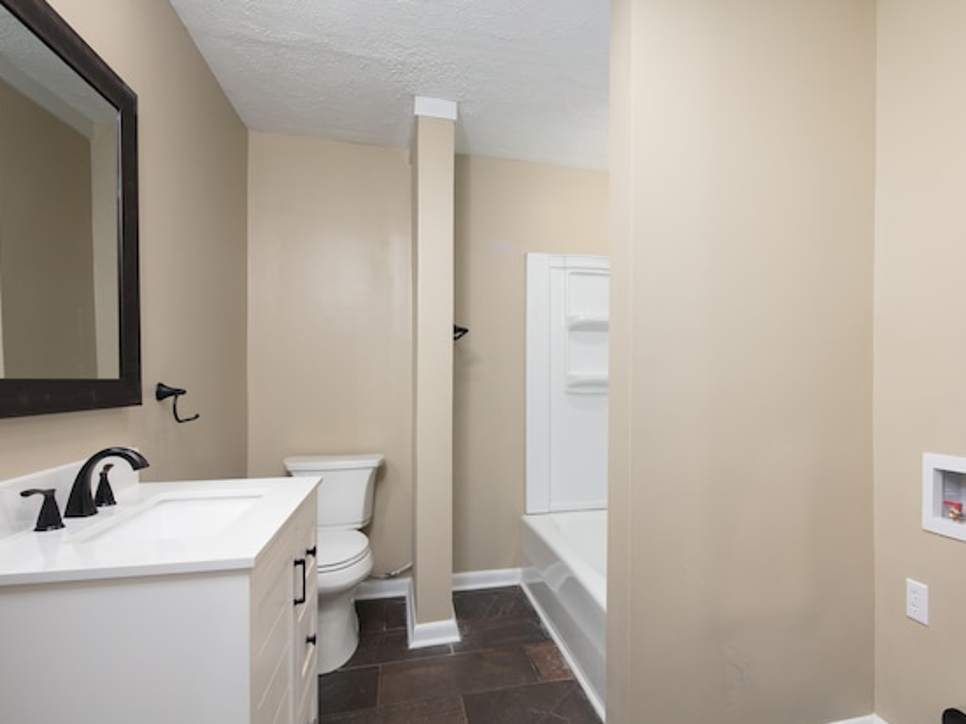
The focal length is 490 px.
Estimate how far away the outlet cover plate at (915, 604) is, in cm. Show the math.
Edge pixels: (917, 580), (917, 622)
Actual span ≈ 12.2 cm
Apparent span = 622 − 580 = 42 px
Depth = focal length × actual span ÷ apparent span = 490 × 12.2 ÷ 42 = 142.3 cm
